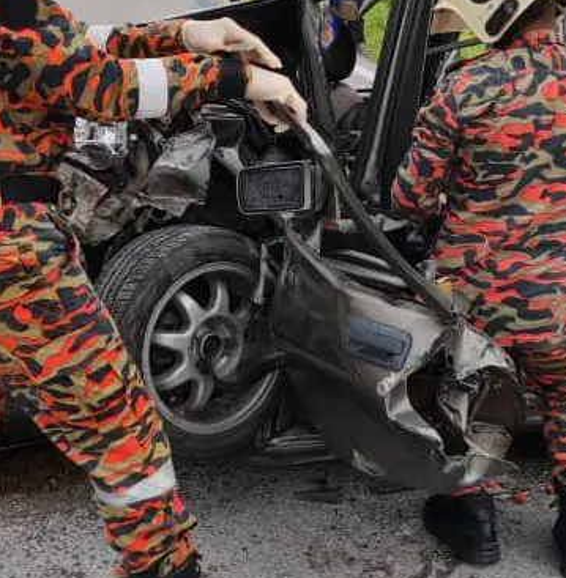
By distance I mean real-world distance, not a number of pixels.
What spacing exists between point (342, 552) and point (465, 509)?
37cm

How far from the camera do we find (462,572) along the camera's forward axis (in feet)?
10.9

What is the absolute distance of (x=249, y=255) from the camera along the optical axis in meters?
3.51

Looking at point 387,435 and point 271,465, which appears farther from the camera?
point 271,465

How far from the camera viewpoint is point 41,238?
99.0 inches

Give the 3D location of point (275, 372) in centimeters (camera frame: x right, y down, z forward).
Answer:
(-2, 25, 353)

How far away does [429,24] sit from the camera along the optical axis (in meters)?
3.21

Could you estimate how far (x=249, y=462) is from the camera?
3.59 metres

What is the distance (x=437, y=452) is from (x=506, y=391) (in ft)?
1.95

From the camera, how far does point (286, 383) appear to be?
3504 millimetres

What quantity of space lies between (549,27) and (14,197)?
1417mm

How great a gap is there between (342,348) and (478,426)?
1.79ft

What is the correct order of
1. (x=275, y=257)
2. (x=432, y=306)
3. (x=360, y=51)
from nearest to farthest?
(x=432, y=306) < (x=275, y=257) < (x=360, y=51)

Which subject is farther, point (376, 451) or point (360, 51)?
point (360, 51)

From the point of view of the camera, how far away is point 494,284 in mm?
3061

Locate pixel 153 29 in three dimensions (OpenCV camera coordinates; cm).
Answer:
(-31, -62, 272)

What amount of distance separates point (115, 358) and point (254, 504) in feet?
3.73

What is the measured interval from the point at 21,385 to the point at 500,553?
1.55m

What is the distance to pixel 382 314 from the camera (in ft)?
9.57

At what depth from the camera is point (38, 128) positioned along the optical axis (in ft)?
8.17

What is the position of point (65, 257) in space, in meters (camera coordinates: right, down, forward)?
(-0.48, -0.07, 2.57)

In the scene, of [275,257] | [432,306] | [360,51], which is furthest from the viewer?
[360,51]
